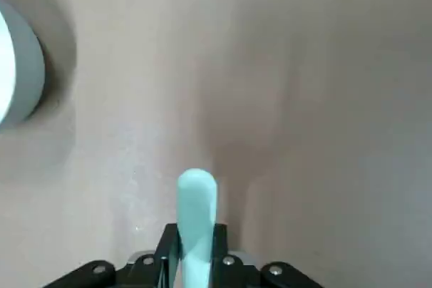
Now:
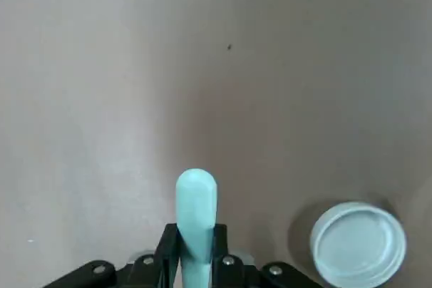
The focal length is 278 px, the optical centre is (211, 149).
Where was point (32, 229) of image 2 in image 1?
[141, 218]
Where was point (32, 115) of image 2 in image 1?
[188, 84]
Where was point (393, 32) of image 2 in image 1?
out of view
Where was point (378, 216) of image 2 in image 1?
out of view
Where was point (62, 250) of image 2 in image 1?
hidden
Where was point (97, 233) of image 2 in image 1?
hidden
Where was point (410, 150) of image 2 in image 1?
out of view
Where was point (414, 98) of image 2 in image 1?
out of view
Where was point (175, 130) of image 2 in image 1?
[359, 150]
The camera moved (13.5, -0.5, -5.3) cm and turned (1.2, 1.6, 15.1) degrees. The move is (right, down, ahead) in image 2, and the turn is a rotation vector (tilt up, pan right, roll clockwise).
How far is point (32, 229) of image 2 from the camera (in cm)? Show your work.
Match in image 1: (141, 218)
Lens distortion: small
Corrected for the turn = (141, 218) rotated by (-1.2, -1.6, -15.1) degrees = (154, 242)
Parallax in x = 154 - 32 = 122 px
Pixels from centre = 154 - 211 = -57 px
Depth = (focal length * move right - pixels from centre * move ahead) / parallax = (278 * 13.5 - (-57) * (-5.3)) / 122 = (3753 - 302.1) / 122 = 3450.9 / 122 = 28.3 cm
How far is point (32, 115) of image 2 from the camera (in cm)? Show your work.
Match in image 1: (188, 84)
Lens distortion: small
Corrected for the turn = (188, 84) rotated by (-1.2, -1.6, -15.1) degrees = (165, 99)
Parallax in x = 165 - 32 = 133 px
Pixels from centre = 165 - 211 = -46 px
Depth = (focal length * move right - pixels from centre * move ahead) / parallax = (278 * 13.5 - (-46) * (-5.3)) / 133 = (3753 - 243.8) / 133 = 3509.2 / 133 = 26.4 cm
